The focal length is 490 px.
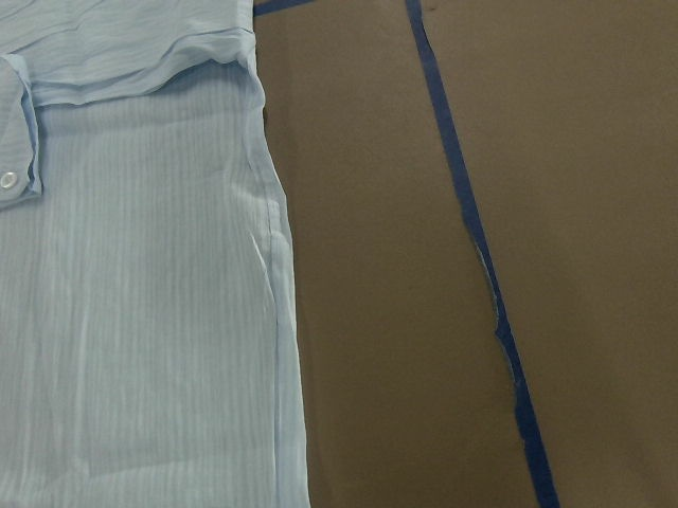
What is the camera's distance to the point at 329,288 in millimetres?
283

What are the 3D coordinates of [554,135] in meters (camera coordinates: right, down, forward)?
(0.127, -0.069, 0.290)

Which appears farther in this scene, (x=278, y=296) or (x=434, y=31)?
(x=434, y=31)

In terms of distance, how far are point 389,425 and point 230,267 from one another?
128 millimetres

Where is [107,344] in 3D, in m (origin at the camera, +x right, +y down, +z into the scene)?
(-0.139, 0.055, 0.291)

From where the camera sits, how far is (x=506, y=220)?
279 mm

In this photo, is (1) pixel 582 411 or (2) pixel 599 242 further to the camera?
(2) pixel 599 242

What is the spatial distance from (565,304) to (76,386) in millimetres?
280

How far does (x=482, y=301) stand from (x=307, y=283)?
9.9cm

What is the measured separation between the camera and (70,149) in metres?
0.34

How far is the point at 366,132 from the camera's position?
12.16 inches

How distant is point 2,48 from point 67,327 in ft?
0.78

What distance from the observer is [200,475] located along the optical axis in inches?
10.30

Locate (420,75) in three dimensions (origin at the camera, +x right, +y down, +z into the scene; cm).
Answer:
(5.1, -11.4, 31.6)

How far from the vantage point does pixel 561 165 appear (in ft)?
0.93

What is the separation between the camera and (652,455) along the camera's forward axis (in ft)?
0.77

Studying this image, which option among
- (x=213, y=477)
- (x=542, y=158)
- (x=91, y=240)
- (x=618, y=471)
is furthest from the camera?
(x=91, y=240)

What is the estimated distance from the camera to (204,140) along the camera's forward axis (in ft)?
1.06

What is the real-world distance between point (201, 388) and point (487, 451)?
15.6cm

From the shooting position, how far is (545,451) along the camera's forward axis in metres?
0.24

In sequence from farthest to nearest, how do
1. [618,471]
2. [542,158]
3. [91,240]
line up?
[91,240] > [542,158] > [618,471]

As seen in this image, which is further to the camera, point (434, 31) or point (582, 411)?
point (434, 31)

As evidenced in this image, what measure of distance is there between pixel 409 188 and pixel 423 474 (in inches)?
6.20
